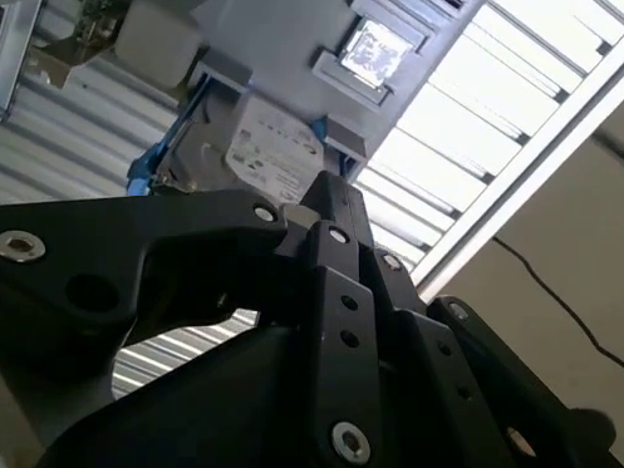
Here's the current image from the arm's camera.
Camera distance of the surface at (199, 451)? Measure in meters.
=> 0.062 m
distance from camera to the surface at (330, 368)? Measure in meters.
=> 0.073 m
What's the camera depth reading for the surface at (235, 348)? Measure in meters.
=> 0.081 m
